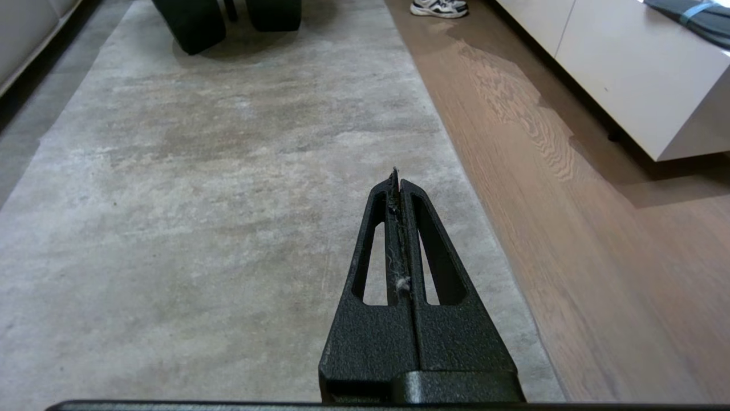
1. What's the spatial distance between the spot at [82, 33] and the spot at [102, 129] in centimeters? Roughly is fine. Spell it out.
ninety-one centimetres
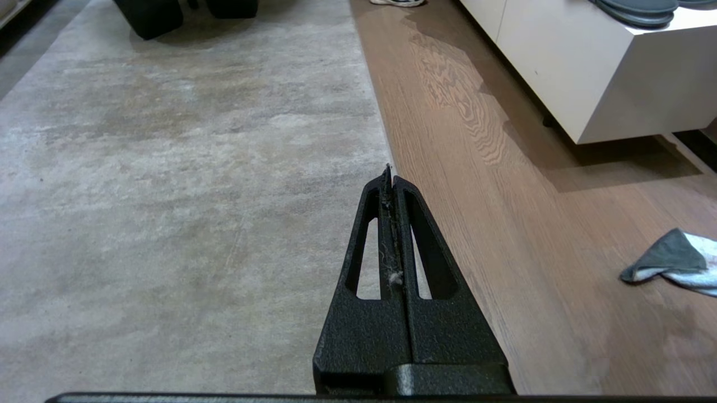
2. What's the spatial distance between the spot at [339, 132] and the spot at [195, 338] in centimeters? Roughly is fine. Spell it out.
seventy-three centimetres
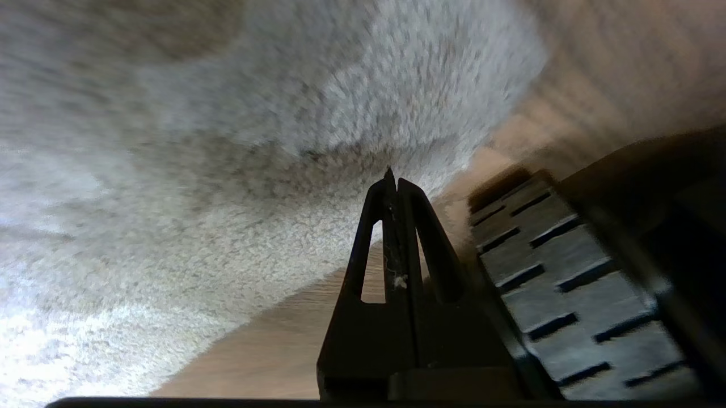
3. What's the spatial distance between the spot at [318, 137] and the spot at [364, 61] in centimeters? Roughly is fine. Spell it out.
four centimetres
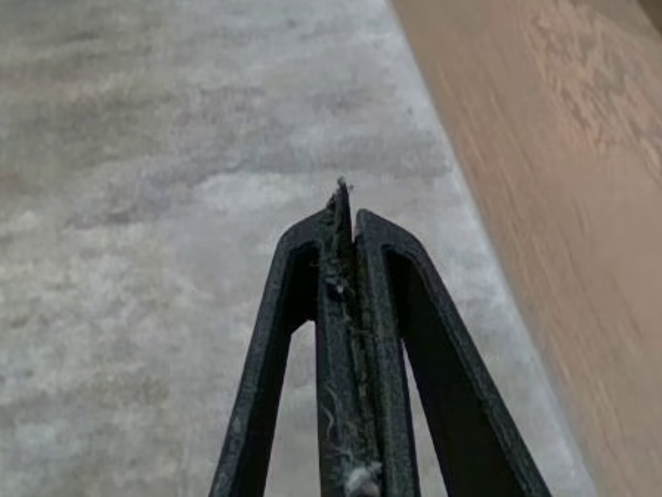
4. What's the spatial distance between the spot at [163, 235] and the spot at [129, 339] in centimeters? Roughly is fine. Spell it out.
eighteen centimetres
